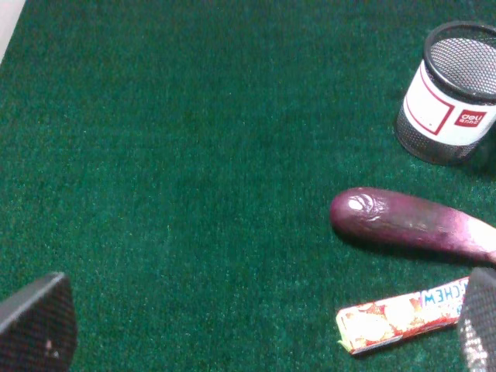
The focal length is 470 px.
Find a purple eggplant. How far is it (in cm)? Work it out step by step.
Location: (369, 213)
Endpoints: (411, 246), (419, 197)
Size in pixels = sqrt((419 - 411)**2 + (246 - 197)**2) = 50 px
Real size ~ 4.0 cm
Distance from the camera = focal length * real size / size in pixels = 470 * 4.0 / 50 = 37.6 cm
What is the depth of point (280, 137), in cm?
45.4
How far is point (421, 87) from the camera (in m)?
0.408
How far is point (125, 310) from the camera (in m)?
0.360
